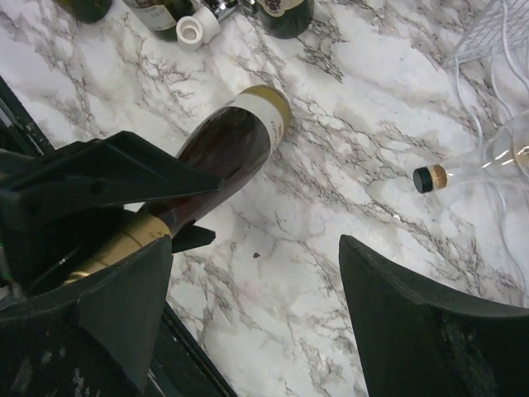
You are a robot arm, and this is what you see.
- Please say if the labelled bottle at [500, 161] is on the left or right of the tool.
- right
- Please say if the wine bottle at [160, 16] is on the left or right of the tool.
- left
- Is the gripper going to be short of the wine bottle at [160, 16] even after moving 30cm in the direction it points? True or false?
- true
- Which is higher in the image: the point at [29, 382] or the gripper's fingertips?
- the gripper's fingertips
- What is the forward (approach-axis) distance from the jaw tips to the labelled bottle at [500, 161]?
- 0.204m
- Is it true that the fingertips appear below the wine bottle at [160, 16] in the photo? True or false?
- true
